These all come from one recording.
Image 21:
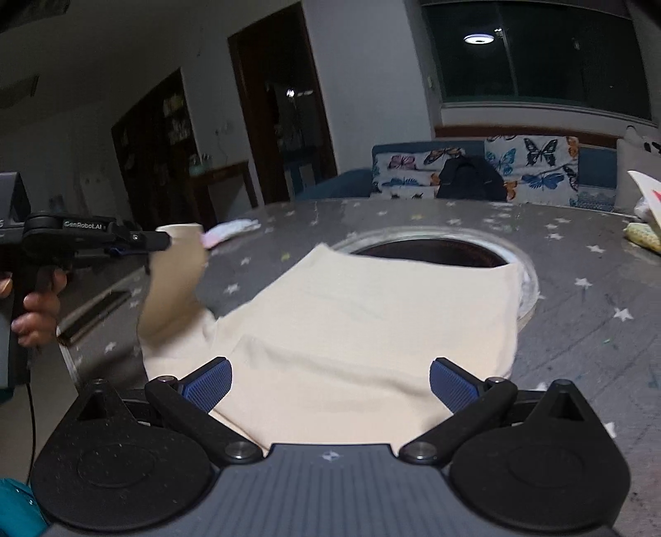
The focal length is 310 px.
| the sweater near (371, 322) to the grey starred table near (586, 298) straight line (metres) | 0.233 |
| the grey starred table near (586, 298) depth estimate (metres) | 0.238 |
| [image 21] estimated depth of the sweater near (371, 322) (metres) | 0.286 |
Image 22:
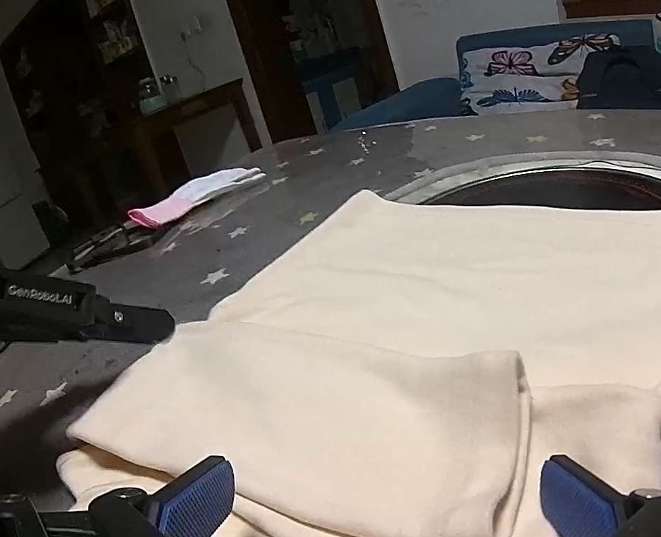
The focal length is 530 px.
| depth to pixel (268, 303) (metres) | 0.330 |
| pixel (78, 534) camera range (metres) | 0.079 |
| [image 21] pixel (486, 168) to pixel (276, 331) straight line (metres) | 1.542 |
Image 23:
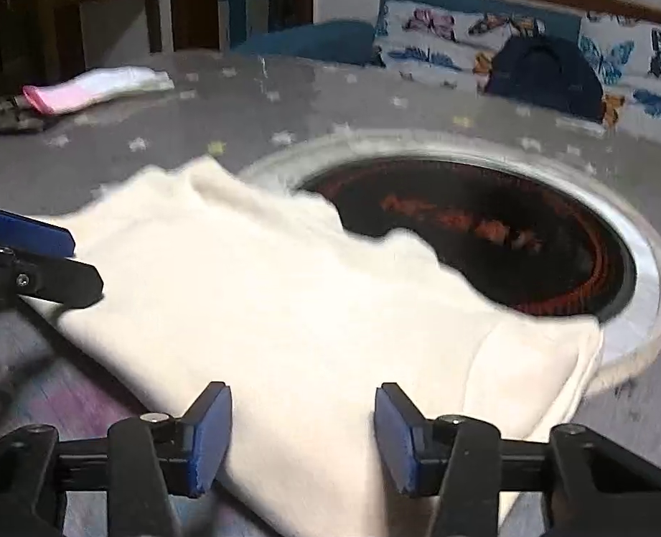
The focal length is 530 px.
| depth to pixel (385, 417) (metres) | 0.126 |
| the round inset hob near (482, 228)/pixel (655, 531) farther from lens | round inset hob near (482, 228) |
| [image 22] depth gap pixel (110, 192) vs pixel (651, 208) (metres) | 3.314 |
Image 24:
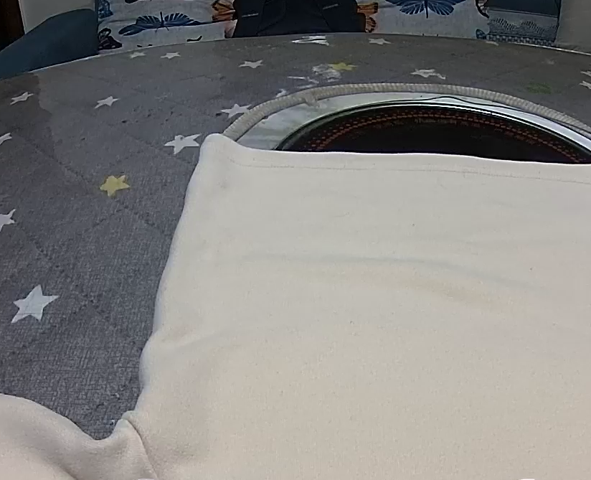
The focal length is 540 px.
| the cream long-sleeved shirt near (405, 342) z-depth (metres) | 0.185 |
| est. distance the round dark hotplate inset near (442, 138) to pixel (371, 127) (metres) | 0.047 |
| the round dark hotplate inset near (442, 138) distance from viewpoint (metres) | 0.341 |
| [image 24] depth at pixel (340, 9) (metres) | 1.477 |
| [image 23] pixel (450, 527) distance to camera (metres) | 0.062 |
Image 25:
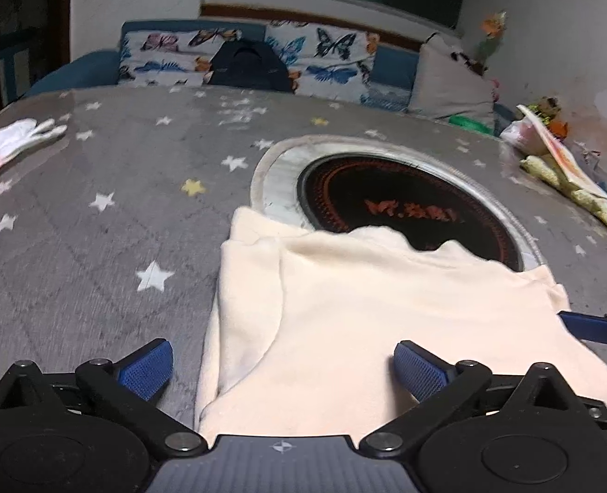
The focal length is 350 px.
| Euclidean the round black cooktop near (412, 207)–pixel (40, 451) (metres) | 0.323 |
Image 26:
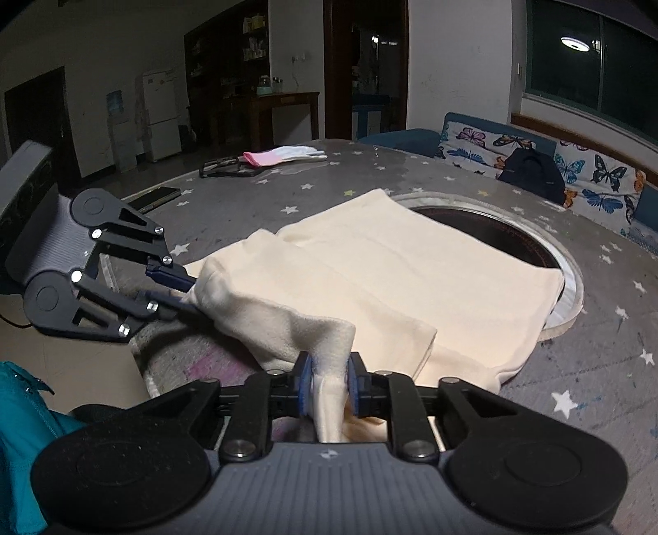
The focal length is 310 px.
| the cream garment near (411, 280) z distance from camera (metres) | 0.274 |
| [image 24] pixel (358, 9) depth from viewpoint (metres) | 1.639 |
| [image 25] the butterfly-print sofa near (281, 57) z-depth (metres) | 1.541 |
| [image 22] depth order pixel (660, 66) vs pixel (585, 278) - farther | pixel (660, 66) |
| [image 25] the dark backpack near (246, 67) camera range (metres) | 1.365 |
